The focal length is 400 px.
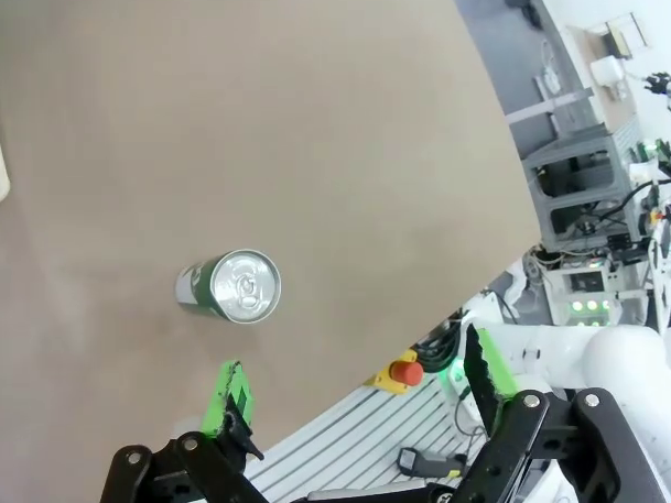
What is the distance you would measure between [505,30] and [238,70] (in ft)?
11.540

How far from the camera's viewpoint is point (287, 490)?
544 mm

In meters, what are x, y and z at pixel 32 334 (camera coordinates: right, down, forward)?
(-0.276, 0.072, 0.283)

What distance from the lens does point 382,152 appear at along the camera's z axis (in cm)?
53.3

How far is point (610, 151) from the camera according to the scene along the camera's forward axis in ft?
5.886

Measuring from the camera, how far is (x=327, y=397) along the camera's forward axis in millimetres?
445

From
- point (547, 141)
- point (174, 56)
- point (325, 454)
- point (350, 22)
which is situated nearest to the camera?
point (174, 56)

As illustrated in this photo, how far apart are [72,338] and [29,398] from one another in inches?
2.98

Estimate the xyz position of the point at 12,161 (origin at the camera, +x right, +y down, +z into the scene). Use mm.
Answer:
(-305, -89, 282)

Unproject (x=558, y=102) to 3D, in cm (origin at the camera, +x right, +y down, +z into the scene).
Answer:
(147.6, -100.3, 224.4)

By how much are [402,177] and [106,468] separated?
1.675 feet

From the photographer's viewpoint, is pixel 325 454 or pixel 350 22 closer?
pixel 350 22

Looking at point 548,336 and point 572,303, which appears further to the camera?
point 572,303

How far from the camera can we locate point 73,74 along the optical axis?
0.319m

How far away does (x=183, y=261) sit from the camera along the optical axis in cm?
37.3

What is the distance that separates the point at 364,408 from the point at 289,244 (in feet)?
1.160

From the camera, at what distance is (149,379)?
0.340 m

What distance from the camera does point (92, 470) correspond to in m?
0.291

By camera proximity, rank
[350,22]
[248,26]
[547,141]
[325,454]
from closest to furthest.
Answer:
[248,26] < [350,22] < [325,454] < [547,141]

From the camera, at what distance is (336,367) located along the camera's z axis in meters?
0.458

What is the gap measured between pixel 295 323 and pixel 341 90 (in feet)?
1.008

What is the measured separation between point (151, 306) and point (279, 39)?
35.8 centimetres
